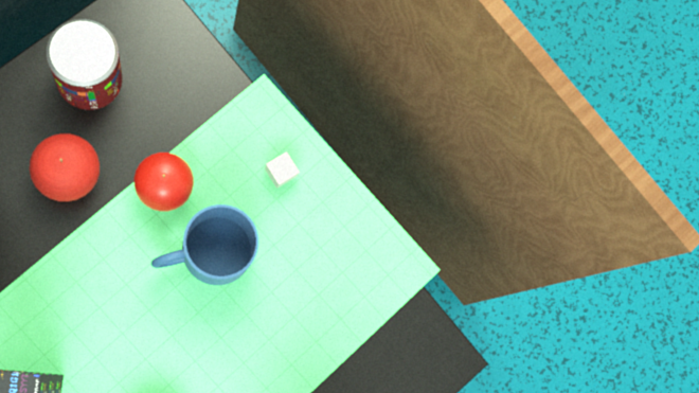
A straight line from the cube seen at (281, 170) to the mug seen at (215, 246) would be 116 millimeters long.
The estimated depth of the spot at pixel (613, 112) from the camera is 1999 millimeters.
The z-distance from the camera to the mug seen at (215, 246) is 1213 millimeters.
From where the picture was taken, the cube seen at (281, 170) is about 1216 millimeters away.
